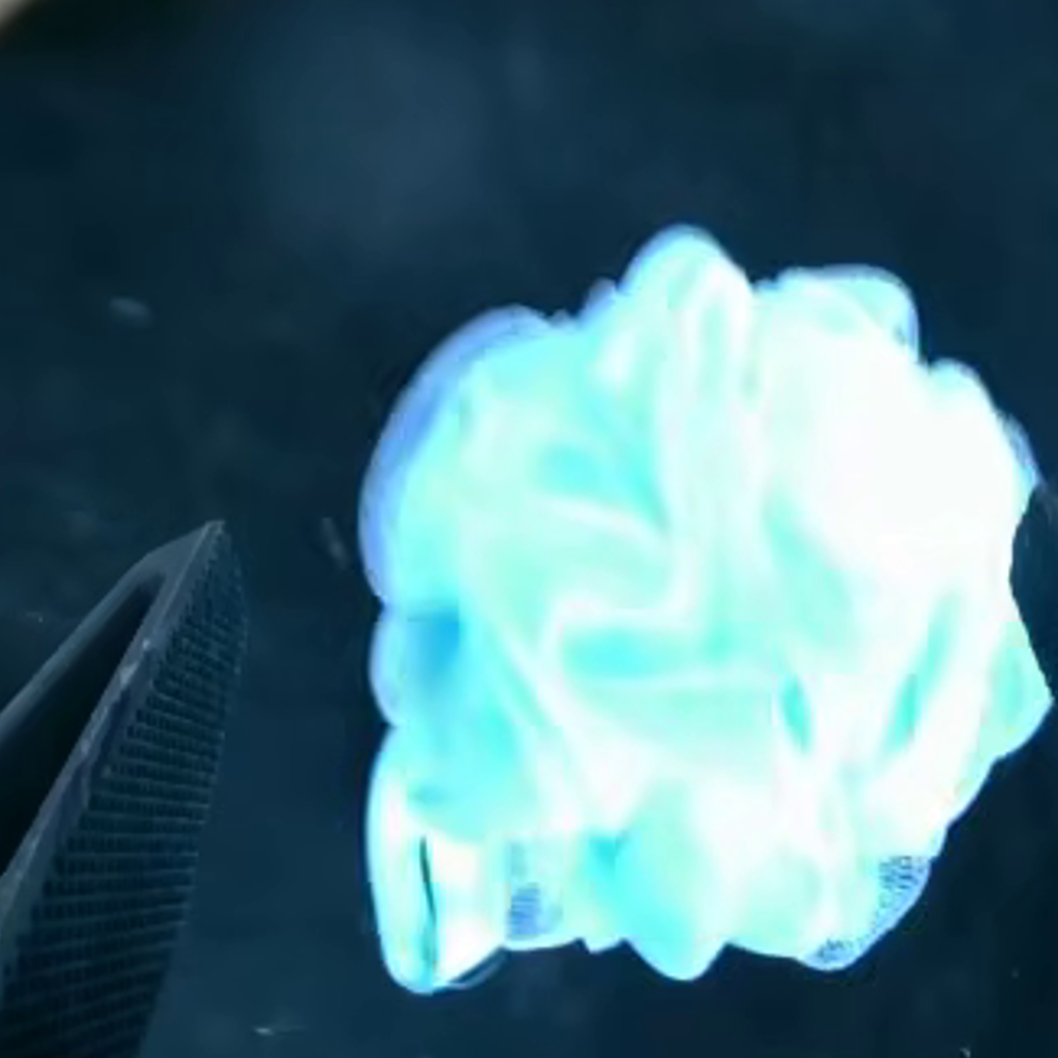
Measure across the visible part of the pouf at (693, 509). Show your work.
True size ~ 13.0 cm
Edge pixels: (679, 229), (717, 954)
Size in pixels = sqrt((717 - 679)**2 + (954 - 229)**2) = 726 px
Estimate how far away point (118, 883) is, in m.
0.086
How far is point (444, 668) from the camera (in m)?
0.181
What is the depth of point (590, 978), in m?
0.243
